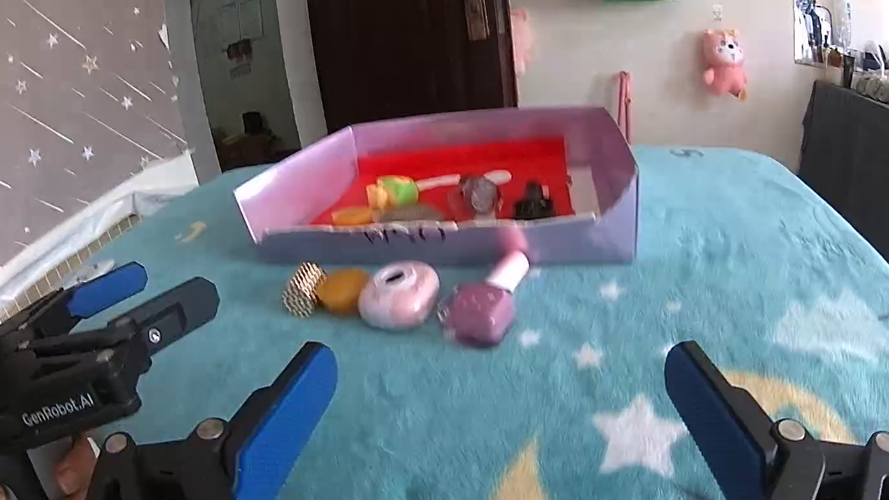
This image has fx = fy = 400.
Tell me whether the purple bottle is left or right of the orange dome in the image.
(a) left
(b) right
b
With the purple bottle as the goal, is the required motion of the gold studded cylinder to the left or to the right in the image?
(a) left
(b) right
b
Is the pale pink round case seen at x=399, y=294 thinner than 0.1 meters across?
(a) Yes
(b) No
a
If the gold studded cylinder seen at x=302, y=289 had to go to where the shallow lilac box seen at x=433, y=248 is, what would the move be in the camera's left/right, up/down and forward/back directions?
(a) 0.084 meters to the left, 0.026 meters down, 0.032 meters forward
(b) 0.084 meters to the right, 0.026 meters down, 0.032 meters forward
(c) 0.084 meters to the left, 0.026 meters up, 0.032 meters forward
(d) 0.084 meters to the right, 0.026 meters up, 0.032 meters forward
d
